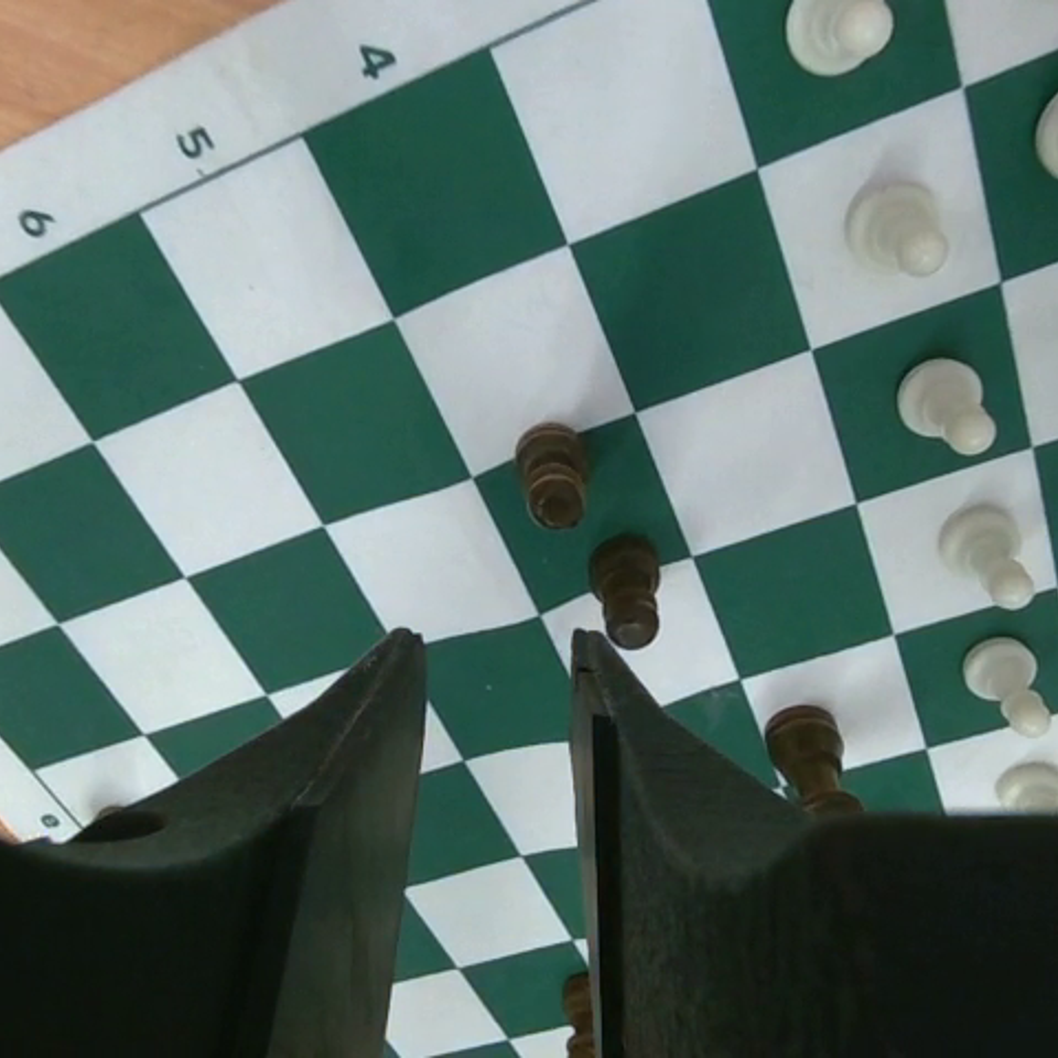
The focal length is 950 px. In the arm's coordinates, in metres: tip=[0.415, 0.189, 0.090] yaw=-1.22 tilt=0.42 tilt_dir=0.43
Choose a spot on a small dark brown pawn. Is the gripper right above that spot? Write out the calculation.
Small dark brown pawn: at (622, 567)
Where the gripper would land: (518, 487)
Error right in the picture ≈ 0.023 m
Error up in the picture ≈ -0.015 m
Picture right, in the arm's axes = (cos(yaw), sin(yaw)) = (cos(-1.22), sin(-1.22)) = (0.344, -0.939)
Picture up, in the arm's axes = (-sin(yaw), cos(yaw)) = (0.939, 0.344)
Move = error right · picture right + error up · picture up = 0.023 · (0.344, -0.939) + (-0.015) · (0.939, 0.344) = (-0.006, -0.027) m
Target = tip + move = (0.415, 0.189) + (-0.006, -0.027) = (0.409, 0.162) m
Length of the move = √((-0.006)² + (-0.027)²) = 0.028 m
Lined up (within 0.02 m)? 0.028 ≥ 0.02, so no
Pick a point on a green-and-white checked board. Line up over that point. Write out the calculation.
Green-and-white checked board: at (98, 424)
Where the gripper would land: (518, 487)
Error right in the picture ≈ -0.090 m
Error up in the picture ≈ 0.014 m
Picture right, in the arm's axes = (cos(yaw), sin(yaw)) = (cos(-1.22), sin(-1.22)) = (0.344, -0.939)
Picture up, in the arm's axes = (-sin(yaw), cos(yaw)) = (0.939, 0.344)
Move = error right · picture right + error up · picture up = -0.090 · (0.344, -0.939) + 0.014 · (0.939, 0.344) = (-0.018, 0.089) m
Target = tip + move = (0.415, 0.189) + (-0.018, 0.089) = (0.397, 0.278) m
Length of the move = √((-0.018)² + 0.089²) = 0.091 m
Lined up already (within 0.02 m)? 0.091 ≥ 0.02, so no
